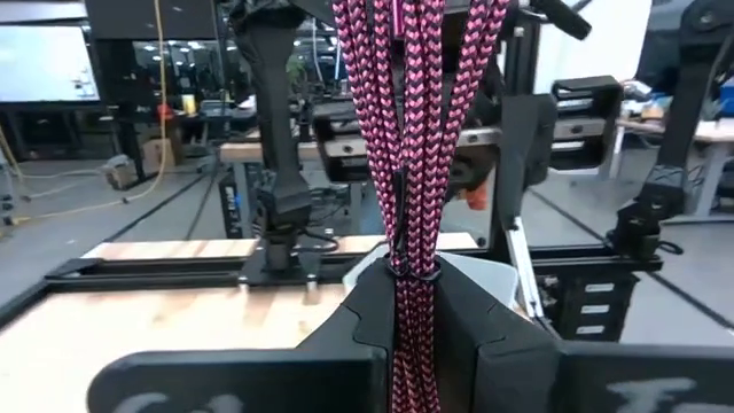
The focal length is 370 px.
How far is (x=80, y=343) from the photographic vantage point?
473mm

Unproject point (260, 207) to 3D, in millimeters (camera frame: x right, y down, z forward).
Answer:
(-168, -5, 568)

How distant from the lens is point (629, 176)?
3.84 metres

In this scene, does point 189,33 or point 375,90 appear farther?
point 189,33

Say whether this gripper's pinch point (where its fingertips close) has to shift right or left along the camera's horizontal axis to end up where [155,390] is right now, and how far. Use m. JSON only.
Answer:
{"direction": "left", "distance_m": 0.031}

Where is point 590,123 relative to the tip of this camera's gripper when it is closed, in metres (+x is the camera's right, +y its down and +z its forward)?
(0.123, -0.072, 0.114)

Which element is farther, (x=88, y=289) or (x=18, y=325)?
(x=88, y=289)

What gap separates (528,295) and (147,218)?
335.2 cm

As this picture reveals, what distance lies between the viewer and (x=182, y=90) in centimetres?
392.4

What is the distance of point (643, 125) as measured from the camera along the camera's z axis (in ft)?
9.74

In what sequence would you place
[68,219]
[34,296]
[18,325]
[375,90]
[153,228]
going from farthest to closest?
[68,219] > [153,228] > [34,296] > [18,325] > [375,90]

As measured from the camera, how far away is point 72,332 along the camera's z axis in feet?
1.63

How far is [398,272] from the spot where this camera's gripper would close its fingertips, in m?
0.02

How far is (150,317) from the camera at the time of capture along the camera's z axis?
52.5 cm

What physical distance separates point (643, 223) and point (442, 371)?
665 mm

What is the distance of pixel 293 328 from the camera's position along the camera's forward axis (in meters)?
0.50

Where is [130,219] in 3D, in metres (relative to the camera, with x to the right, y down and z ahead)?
(-2.037, 0.081, 3.118)

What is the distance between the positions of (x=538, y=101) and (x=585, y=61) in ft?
13.51

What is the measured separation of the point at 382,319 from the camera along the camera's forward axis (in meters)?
0.07

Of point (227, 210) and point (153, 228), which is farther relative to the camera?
point (153, 228)

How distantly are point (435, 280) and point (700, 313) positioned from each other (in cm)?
244.3

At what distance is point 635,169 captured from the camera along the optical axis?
3836 mm

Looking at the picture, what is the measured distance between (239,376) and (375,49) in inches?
2.67

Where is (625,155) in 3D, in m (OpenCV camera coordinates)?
(2.647, -0.568, 3.818)

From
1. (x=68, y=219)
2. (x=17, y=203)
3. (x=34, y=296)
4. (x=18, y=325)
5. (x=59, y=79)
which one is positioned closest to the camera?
(x=18, y=325)

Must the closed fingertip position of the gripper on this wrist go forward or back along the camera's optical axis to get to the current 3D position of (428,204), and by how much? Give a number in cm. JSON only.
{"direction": "back", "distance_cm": 2.7}

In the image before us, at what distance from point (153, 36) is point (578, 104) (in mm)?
4575
